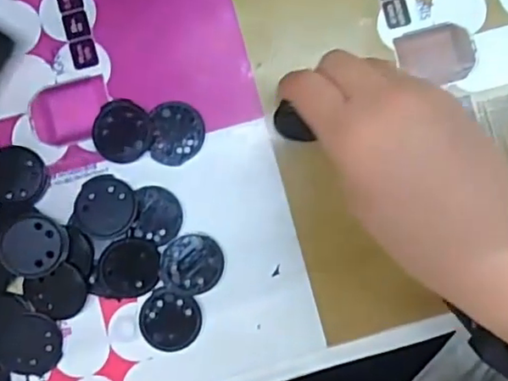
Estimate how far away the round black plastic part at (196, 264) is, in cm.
28.4
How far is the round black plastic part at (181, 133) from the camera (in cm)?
28.6
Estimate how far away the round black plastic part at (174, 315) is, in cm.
28.3
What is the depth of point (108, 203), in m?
0.280
